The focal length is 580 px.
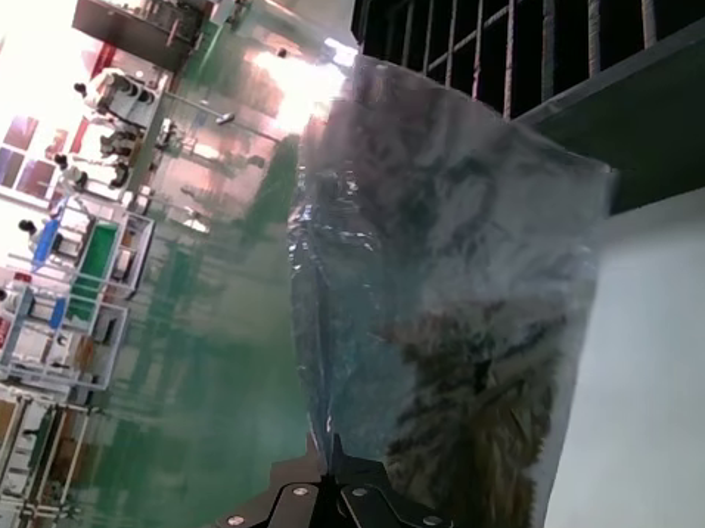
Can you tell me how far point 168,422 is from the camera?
13.984ft

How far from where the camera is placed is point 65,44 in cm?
714.3

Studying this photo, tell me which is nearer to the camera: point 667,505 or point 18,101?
point 667,505

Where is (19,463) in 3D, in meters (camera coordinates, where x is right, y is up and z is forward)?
(-3.419, -2.063, 5.719)

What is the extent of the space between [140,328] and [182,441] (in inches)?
96.17

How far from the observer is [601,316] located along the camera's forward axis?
489mm

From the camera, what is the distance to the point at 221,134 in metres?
5.483

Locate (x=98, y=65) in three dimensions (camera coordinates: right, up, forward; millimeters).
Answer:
(-3400, 2654, 7356)

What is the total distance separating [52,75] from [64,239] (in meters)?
2.465

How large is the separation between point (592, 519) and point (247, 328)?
3234 mm

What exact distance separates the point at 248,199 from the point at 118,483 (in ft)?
8.889

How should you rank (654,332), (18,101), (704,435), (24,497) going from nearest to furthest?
(704,435), (654,332), (24,497), (18,101)

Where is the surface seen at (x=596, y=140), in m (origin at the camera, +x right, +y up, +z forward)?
(0.168, 0.085, 0.410)

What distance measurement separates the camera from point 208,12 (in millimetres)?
6564

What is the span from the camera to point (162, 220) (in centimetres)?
671.6

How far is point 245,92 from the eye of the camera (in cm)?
517.5

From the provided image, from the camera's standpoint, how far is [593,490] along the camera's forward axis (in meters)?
0.450

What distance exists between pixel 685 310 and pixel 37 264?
241.31 inches

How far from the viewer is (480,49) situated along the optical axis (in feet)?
1.721

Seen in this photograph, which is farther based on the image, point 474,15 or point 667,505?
point 474,15

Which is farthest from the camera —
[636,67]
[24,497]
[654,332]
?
[24,497]

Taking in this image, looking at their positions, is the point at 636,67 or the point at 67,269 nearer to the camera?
the point at 636,67

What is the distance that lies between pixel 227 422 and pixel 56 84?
5793mm
